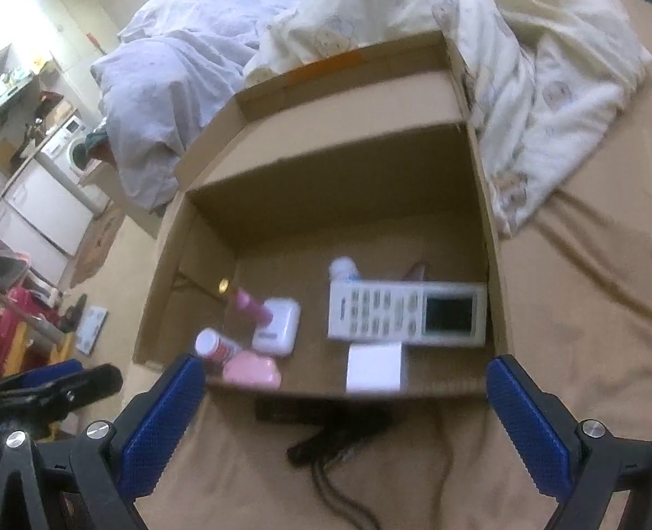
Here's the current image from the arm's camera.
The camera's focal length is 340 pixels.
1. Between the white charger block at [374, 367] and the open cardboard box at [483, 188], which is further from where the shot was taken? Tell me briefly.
The white charger block.
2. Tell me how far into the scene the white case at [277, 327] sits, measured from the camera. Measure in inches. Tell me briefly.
The white case at [277, 327] sits about 11.9 inches away.
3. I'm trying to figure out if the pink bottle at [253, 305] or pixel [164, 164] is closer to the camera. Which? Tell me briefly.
The closer one is the pink bottle at [253, 305].
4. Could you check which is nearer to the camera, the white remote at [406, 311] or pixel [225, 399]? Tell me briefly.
The white remote at [406, 311] is closer.
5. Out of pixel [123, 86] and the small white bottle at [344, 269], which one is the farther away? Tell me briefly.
That's pixel [123, 86].
